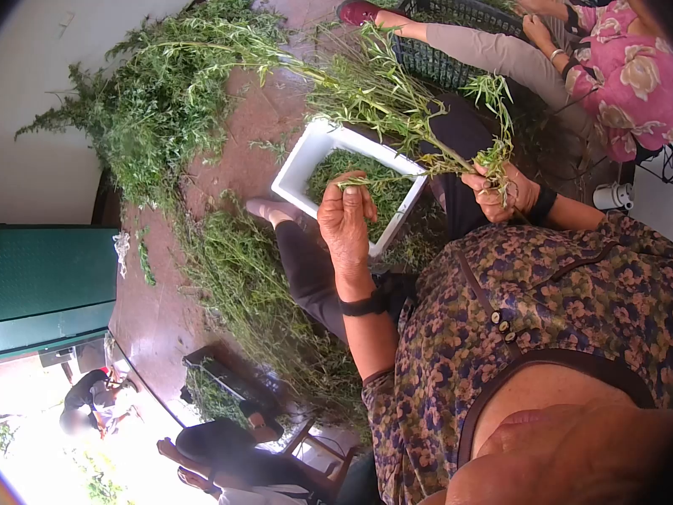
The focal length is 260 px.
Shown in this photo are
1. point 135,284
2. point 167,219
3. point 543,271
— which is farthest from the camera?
point 135,284

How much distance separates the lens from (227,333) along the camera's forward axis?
1.15 meters

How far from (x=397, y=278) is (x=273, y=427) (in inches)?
34.00

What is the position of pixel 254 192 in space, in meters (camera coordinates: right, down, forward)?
(-0.359, -0.263, 1.067)

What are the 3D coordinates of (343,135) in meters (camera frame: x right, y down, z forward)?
(0.029, -0.450, 0.924)

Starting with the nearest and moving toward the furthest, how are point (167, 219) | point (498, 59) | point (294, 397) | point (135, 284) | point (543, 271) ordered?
point (543, 271)
point (498, 59)
point (294, 397)
point (167, 219)
point (135, 284)

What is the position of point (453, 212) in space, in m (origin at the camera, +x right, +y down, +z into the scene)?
(0.248, -0.082, 0.502)

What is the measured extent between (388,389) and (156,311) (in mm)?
1612

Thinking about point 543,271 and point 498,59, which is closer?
point 543,271

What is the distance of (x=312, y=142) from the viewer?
80.6 centimetres

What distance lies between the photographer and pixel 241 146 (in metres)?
1.09

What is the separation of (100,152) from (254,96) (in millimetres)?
1471

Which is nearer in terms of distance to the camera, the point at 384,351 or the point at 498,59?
the point at 384,351

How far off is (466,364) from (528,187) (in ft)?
0.84

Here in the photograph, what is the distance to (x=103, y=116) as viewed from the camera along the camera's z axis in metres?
0.99

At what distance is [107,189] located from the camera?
1555mm

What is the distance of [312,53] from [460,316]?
1170mm

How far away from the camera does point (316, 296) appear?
1.968 feet

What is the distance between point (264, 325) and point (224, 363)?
1.587ft

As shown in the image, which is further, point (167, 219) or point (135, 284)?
point (135, 284)

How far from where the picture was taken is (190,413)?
4.310 ft

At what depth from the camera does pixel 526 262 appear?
213 mm

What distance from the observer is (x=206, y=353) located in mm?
1163
